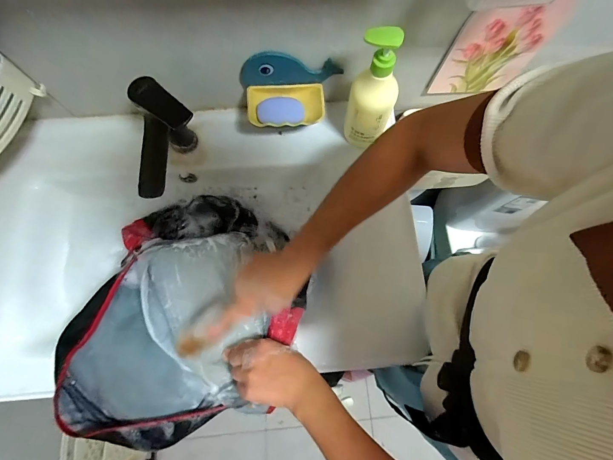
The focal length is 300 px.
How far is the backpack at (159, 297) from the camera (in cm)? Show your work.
Edges: (251, 208), (111, 444)
Actual span: about 44.6 cm
Apparent span = sqrt((251 - 111)^2 + (444 - 208)^2) = 274 px
Depth = focal length * actual span / apparent span = 300 * 44.6 / 274 = 48.8 cm
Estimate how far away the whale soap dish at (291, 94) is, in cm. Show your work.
Edges: (239, 73), (343, 73)
Actual span: about 16.8 cm
Apparent span = 343 - 239 = 104 px
Depth = focal length * actual span / apparent span = 300 * 16.8 / 104 = 48.5 cm
